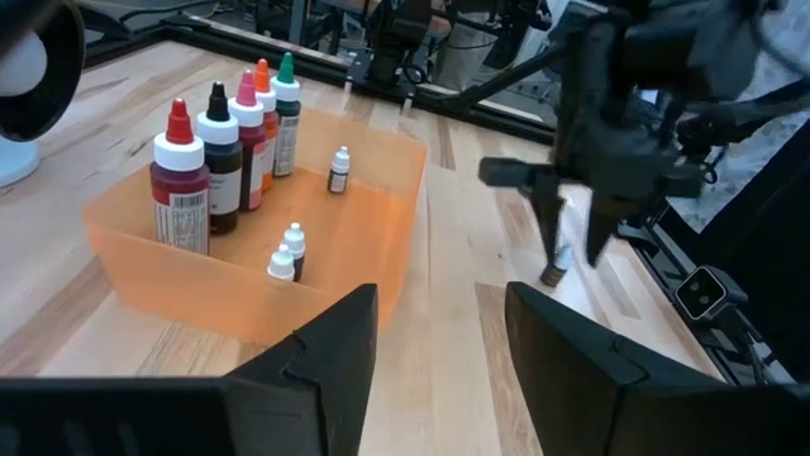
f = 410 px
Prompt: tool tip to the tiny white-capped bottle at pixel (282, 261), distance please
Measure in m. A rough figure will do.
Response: 0.19 m

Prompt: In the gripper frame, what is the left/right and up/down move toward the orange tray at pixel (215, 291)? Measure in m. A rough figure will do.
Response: 0.12 m left, then 0.06 m down

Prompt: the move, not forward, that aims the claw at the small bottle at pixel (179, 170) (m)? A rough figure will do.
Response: 0.15 m left, then 0.01 m up

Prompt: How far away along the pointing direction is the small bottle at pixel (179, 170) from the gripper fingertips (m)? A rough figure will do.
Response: 0.15 m

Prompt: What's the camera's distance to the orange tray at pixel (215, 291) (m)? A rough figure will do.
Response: 0.24 m

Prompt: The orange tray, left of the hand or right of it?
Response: Left

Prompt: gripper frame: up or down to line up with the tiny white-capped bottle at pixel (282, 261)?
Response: Down

